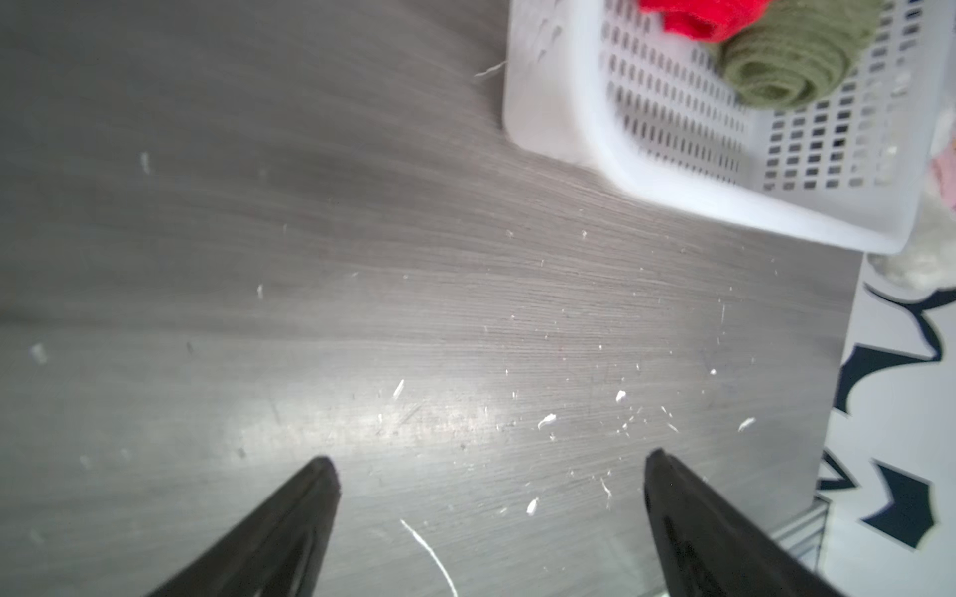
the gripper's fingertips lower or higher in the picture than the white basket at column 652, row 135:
lower
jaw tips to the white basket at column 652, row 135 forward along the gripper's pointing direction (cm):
22
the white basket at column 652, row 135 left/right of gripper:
right
